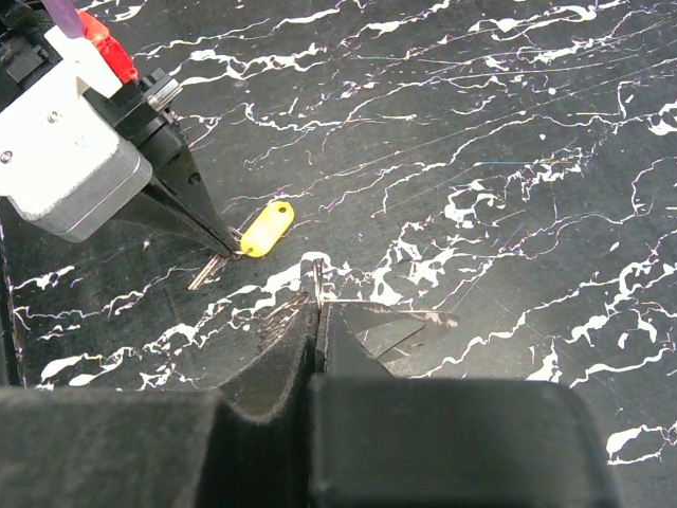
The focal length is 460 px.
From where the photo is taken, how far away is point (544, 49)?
40.0 cm

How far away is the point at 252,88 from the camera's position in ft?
1.26

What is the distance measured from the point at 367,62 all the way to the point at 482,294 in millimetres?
221

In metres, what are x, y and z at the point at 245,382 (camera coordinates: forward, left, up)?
(0.083, 0.017, -0.023)

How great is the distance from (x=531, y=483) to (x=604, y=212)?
366 millimetres

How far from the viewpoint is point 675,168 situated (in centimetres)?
35.4

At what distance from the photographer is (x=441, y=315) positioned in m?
0.31

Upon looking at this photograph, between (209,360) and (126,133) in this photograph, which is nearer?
(126,133)

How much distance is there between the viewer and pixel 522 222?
1.106 feet

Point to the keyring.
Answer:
[316, 273]

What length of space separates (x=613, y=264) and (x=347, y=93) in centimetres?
24.3

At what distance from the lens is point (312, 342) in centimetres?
10.7

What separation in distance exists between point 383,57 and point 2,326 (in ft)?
1.17

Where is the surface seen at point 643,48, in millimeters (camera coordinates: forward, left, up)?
(400, -270, 182)

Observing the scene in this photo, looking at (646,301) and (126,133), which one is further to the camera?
(646,301)

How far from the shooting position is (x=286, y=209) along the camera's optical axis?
13.24 inches

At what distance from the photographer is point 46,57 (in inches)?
8.23

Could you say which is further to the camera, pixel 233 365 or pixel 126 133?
pixel 233 365
